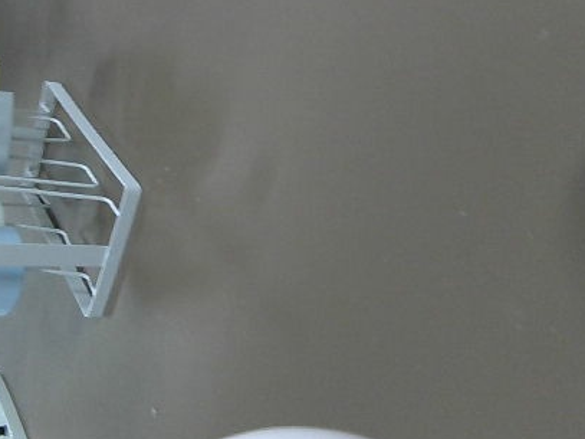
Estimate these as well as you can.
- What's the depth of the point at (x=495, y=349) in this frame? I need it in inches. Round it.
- 11 inches
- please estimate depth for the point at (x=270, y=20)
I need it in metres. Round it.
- 0.40 metres
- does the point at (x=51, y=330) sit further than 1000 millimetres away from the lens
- No
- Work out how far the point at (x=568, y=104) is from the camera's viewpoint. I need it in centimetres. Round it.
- 26 centimetres
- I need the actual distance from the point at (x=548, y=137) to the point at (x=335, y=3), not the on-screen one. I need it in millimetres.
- 147 millimetres
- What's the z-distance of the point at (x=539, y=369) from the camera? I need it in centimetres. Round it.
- 27 centimetres
